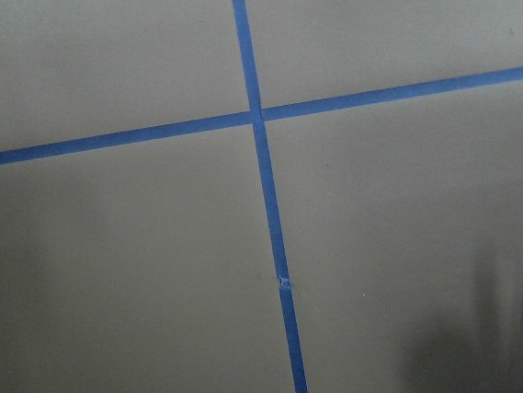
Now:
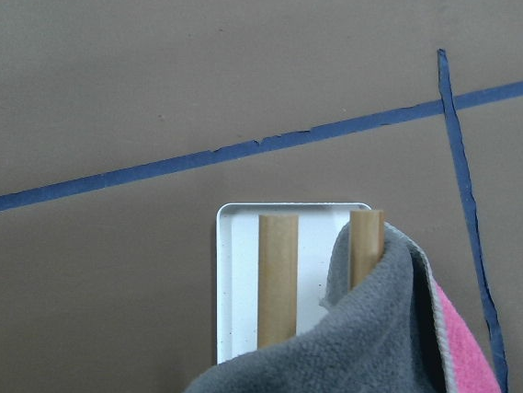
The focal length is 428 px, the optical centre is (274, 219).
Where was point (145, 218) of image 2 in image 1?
[487, 120]
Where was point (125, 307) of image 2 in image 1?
[461, 196]
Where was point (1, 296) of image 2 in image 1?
[358, 178]
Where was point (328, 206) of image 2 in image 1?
out of view
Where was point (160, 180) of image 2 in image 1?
[503, 88]
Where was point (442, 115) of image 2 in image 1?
out of view
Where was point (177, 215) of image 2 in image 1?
[514, 120]
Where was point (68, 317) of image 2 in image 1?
[412, 200]
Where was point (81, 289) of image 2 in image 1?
[426, 177]
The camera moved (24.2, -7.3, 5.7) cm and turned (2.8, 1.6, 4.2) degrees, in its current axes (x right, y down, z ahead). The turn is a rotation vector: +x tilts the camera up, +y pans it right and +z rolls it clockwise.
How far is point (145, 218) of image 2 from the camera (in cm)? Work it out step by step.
Match in image 1: (487, 120)
Lens distortion: small
Without the rotation = (487, 120) rotated by (-2.8, -1.6, -4.2) degrees = (463, 128)
Shift in x = 463 - 145 = 318 px
Pixels from centre = 463 - 274 = 189 px
Depth = (focal length × move right - pixels from centre × move ahead) / shift = (428 × 24.2 - 189 × 5.7) / 318 = (10357.6 - 1077.3) / 318 = 9280.3 / 318 = 29.2 cm
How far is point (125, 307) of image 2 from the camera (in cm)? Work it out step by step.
Match in image 1: (461, 196)
Lens distortion: small
Without the rotation = (461, 196) rotated by (-2.8, -1.6, -4.2) degrees = (445, 204)
Shift in x = 445 - 125 = 320 px
Pixels from centre = 445 - 274 = 171 px
Depth = (focal length × move right - pixels from centre × move ahead) / shift = (428 × 24.2 - 171 × 5.7) / 320 = (10357.6 - 974.7) / 320 = 9382.9 / 320 = 29.3 cm
